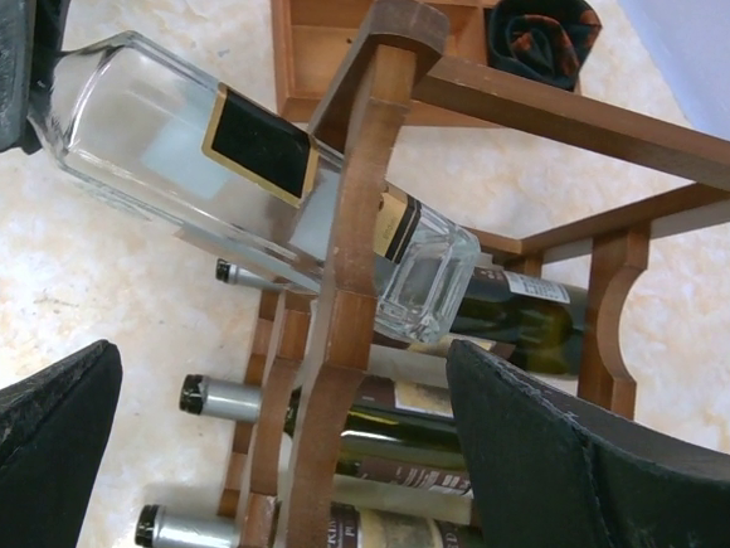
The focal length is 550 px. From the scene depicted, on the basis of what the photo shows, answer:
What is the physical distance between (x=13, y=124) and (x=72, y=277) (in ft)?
0.711

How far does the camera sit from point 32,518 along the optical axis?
0.091 m

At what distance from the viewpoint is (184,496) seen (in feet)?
1.305

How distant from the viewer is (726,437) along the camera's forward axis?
559mm

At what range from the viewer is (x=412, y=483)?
390 mm

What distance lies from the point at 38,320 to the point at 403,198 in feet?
0.971

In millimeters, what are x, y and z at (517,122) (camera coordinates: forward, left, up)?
(252, -67, 67)

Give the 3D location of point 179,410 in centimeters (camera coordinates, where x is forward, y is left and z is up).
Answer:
(40.4, 14.3, -10.5)

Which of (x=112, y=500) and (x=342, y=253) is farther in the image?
(x=112, y=500)

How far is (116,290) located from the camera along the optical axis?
401 mm

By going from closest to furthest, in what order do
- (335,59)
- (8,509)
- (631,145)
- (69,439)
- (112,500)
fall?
(8,509)
(69,439)
(631,145)
(112,500)
(335,59)

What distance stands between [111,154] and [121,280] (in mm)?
226

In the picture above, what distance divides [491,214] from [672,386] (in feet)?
0.786

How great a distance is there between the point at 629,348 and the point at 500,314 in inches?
7.78

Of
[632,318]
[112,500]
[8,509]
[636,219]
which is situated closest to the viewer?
[8,509]

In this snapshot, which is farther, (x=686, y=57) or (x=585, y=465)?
(x=686, y=57)

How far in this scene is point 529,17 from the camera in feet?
1.544

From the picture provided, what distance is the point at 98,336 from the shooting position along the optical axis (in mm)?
393

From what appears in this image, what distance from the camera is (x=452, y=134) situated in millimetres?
507

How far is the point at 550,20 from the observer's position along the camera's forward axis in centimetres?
47.2

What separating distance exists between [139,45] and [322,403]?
0.157 metres

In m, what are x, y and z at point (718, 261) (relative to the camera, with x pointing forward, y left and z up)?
(0.583, -0.348, 0.012)
